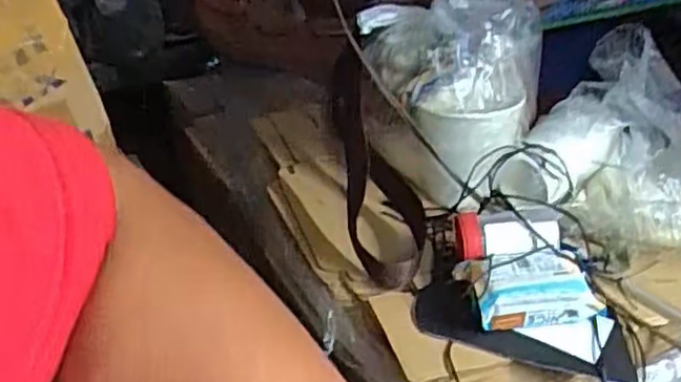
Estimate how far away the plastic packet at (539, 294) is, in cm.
51.0
